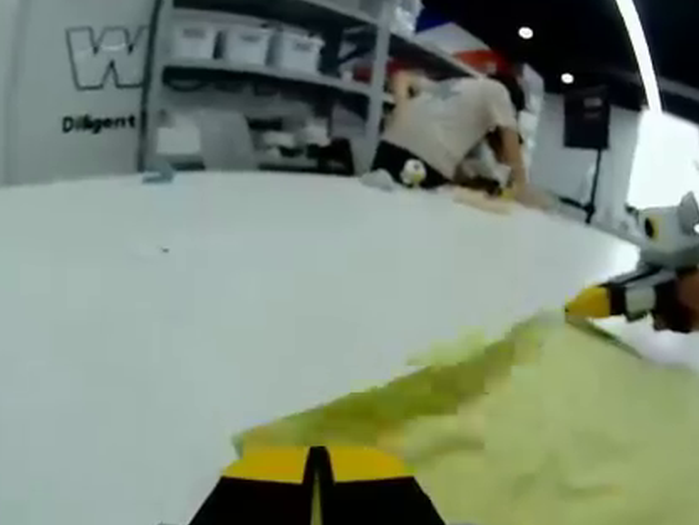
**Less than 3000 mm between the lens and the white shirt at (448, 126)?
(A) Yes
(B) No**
(A)

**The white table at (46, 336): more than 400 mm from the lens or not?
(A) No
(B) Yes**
(A)

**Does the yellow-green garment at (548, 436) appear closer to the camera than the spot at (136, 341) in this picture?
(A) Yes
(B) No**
(A)

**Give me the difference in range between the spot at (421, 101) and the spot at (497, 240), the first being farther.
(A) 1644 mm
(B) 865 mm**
(B)

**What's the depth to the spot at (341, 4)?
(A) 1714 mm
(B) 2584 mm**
(B)

